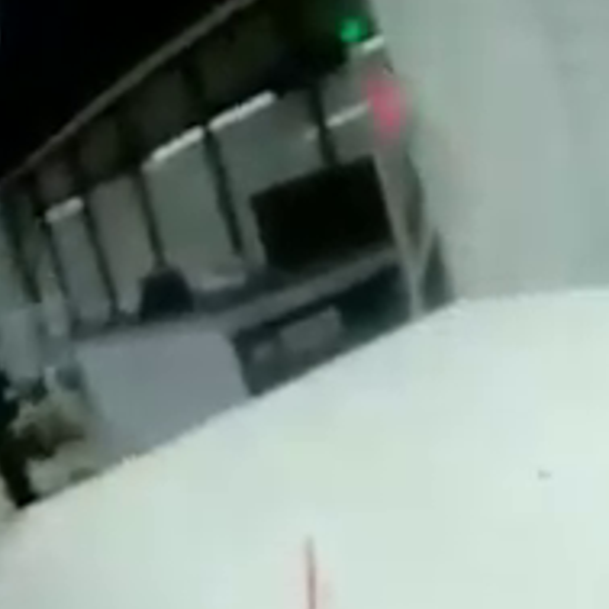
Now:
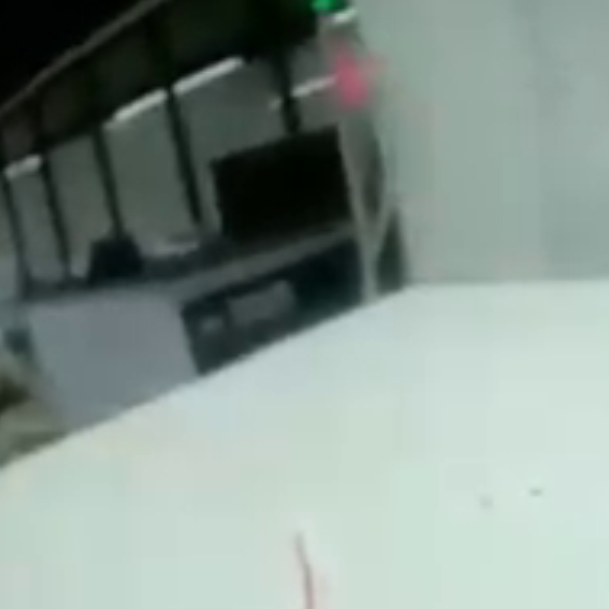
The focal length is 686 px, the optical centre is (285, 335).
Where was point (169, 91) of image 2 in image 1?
[205, 129]
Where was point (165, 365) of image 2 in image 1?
[218, 392]
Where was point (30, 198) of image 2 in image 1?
[73, 240]
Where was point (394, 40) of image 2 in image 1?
[424, 65]
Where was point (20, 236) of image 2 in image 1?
[65, 278]
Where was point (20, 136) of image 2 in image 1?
[59, 180]
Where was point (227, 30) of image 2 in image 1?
[258, 66]
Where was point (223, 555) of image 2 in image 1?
[307, 538]
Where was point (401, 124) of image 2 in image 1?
[436, 147]
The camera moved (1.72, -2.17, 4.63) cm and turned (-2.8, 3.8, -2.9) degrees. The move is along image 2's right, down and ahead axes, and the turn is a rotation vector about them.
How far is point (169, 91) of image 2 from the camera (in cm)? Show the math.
Match in image 1: (205, 129)
Lens distortion: too large to triangulate
Depth by eye ~ 400.5 cm
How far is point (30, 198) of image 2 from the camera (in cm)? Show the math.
Match in image 1: (73, 240)
Lens distortion: too large to triangulate
Depth by eye ~ 477.4 cm
